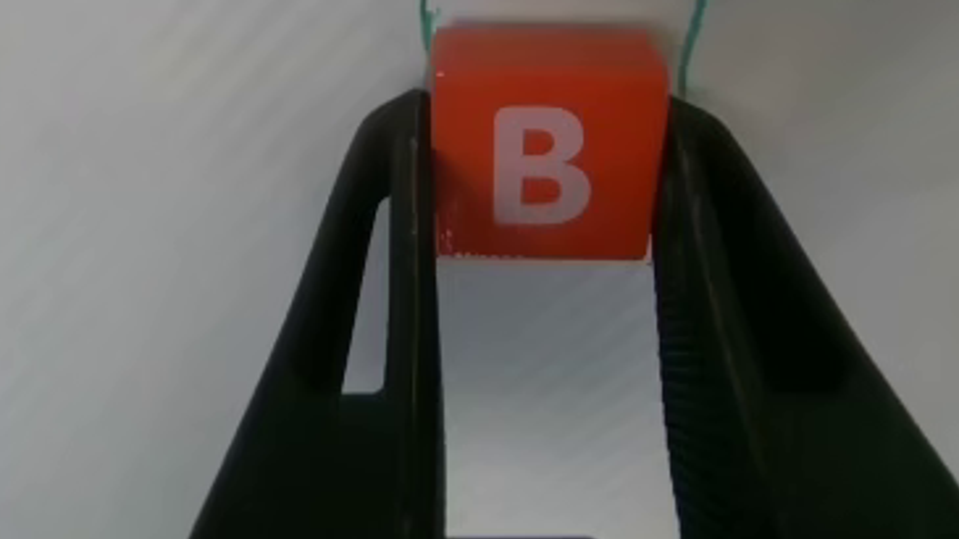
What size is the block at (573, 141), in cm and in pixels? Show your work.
Actual size ≈ 3.0 cm
Opposite edges: (432, 141), (663, 141)
Size in the image = 663 - 432 = 231 px
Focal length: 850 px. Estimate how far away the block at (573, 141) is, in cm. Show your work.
Depth = focal length · actual size / size in the image = 850 · 3.0 / 231 = 11.0 cm
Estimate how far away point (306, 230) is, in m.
0.14
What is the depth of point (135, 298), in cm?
14.4
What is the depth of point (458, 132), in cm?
11.0
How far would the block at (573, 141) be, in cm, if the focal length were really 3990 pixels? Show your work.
Depth = focal length · actual size / size in the image = 3990 · 3.0 / 231 = 51.8 cm
